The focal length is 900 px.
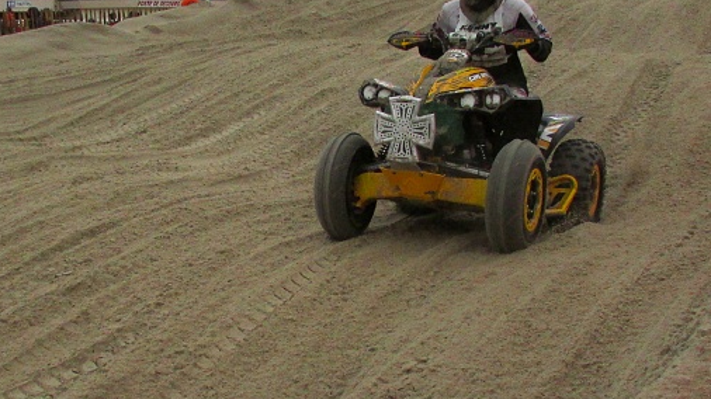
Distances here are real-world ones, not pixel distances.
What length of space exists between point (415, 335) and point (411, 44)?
8.43 ft

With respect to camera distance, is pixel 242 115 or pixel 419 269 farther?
pixel 242 115

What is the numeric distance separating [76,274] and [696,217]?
13.2ft

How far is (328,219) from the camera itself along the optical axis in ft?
19.8

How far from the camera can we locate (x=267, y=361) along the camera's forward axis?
4.59m

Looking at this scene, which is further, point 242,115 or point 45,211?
point 242,115

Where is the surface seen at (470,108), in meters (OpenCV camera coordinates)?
(0.70, -0.56, 5.59)

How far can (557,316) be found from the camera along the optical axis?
4.55 meters

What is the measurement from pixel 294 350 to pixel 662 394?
74.0 inches

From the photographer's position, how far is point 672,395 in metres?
3.47

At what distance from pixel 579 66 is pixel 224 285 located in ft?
18.9

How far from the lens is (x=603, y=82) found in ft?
30.2

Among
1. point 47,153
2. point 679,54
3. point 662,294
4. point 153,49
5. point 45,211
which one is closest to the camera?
point 662,294

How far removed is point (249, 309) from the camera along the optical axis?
5.14m

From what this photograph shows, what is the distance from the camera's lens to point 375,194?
6.04 meters

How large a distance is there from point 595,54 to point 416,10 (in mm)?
4641

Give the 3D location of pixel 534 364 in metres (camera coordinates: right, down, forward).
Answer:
(0.80, 0.74, 4.14)

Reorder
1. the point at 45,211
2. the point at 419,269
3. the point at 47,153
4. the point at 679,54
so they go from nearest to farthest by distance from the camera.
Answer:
1. the point at 419,269
2. the point at 45,211
3. the point at 47,153
4. the point at 679,54

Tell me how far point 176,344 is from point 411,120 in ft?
6.66

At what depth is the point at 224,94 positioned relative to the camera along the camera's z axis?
1038 centimetres

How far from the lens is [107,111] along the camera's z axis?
32.9ft

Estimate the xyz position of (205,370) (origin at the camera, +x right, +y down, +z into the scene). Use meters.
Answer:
(-0.76, 0.86, 4.53)

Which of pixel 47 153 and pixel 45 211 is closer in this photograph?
pixel 45 211
